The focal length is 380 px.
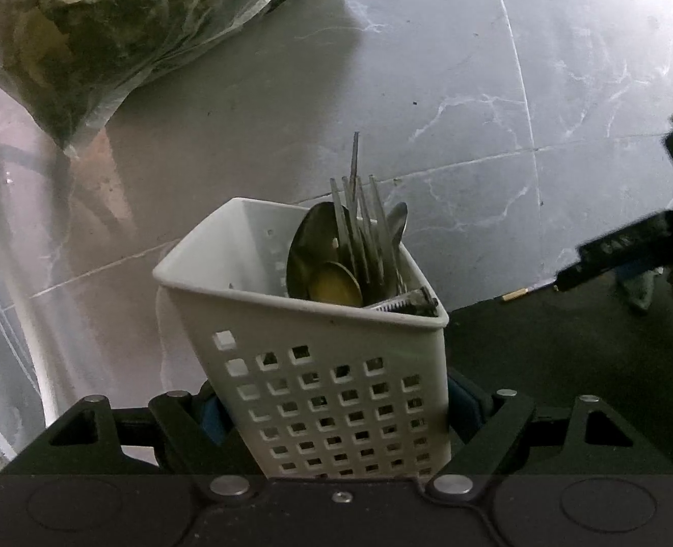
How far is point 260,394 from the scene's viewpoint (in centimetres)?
10.7

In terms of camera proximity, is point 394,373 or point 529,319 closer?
point 394,373

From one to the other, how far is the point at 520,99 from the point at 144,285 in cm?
38.7

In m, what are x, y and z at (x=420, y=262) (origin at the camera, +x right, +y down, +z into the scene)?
(0.076, -0.010, 0.342)

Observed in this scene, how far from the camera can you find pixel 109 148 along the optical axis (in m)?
0.27

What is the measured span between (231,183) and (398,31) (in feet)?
0.62

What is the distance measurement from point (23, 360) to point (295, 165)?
38.0cm

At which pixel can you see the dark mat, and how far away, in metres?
(593,381), 0.219 metres

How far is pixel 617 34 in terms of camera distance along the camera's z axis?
0.905 ft

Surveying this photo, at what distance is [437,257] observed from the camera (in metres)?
0.34

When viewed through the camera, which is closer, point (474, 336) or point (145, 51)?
point (145, 51)

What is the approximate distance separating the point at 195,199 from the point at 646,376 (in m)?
0.38

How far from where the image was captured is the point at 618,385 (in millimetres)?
205

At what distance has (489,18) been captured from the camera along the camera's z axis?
10.58 inches

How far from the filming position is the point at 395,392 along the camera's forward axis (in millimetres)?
104

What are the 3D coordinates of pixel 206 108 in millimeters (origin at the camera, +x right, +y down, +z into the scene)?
(-105, -133, 274)

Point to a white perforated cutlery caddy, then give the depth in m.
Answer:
[318, 356], 0.101 m

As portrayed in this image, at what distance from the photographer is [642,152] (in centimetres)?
32.8
